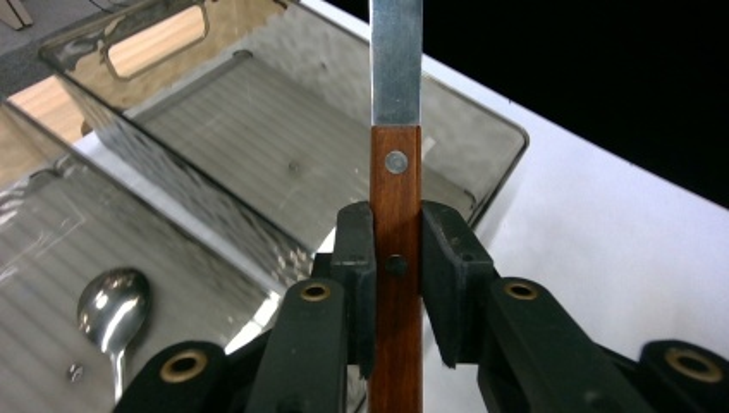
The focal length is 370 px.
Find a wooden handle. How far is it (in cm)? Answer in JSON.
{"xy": [396, 381], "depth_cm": 9.0}
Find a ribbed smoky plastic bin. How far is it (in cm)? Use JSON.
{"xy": [219, 86], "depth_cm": 32.1}
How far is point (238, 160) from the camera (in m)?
0.285
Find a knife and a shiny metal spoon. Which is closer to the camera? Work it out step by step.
Knife: pixel (392, 214), depth ≈ 8.9 cm
Shiny metal spoon: pixel (114, 298), depth ≈ 21.4 cm
Compare the depths: 8.9 < 21.4
Closer: knife
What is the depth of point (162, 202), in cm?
25.7
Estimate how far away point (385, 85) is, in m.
0.088
